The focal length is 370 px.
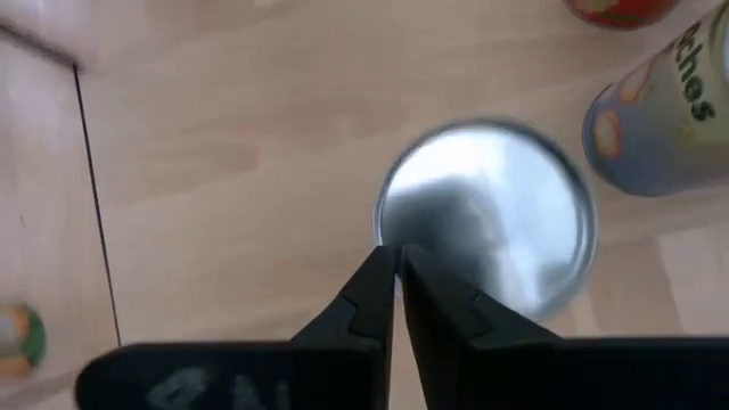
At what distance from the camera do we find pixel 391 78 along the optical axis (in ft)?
0.739

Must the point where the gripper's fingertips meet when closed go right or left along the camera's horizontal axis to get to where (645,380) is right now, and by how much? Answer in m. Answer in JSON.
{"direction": "right", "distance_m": 0.016}

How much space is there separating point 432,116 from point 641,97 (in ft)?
0.332

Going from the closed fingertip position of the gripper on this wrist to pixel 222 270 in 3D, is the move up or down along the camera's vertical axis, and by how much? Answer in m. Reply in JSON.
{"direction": "down", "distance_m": 0.023}

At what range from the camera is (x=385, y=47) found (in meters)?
0.227

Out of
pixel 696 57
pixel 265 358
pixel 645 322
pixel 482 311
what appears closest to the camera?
pixel 265 358

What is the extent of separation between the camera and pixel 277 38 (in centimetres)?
23.8

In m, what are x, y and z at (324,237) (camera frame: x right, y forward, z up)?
(-0.024, 0.223, -0.020)

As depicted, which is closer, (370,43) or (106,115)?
(370,43)

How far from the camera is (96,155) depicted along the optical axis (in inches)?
9.91

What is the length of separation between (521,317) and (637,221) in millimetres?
177

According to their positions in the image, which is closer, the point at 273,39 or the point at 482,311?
the point at 482,311

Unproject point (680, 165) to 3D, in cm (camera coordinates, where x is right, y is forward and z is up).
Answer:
(12.7, 14.8, 1.5)

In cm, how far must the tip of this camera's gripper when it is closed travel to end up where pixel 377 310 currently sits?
4.1

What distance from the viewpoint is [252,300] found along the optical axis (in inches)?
8.90

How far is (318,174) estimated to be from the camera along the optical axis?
0.227 metres

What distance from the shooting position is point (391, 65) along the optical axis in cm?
22.6

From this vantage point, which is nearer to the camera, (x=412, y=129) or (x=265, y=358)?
(x=265, y=358)

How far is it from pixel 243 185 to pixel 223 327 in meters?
0.089

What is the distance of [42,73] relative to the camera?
1.052 ft

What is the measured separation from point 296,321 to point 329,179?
0.087 metres

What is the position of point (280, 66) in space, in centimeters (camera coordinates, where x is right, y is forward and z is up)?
(-5.4, 23.6, 8.7)

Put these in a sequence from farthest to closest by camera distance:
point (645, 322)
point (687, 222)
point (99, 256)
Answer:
1. point (99, 256)
2. point (645, 322)
3. point (687, 222)

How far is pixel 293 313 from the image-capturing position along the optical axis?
222 mm

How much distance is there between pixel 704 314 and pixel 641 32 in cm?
17.5

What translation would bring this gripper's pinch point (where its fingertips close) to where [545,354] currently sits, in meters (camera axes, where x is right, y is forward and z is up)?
(0.009, -0.068, 0.002)

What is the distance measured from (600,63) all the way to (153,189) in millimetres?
284
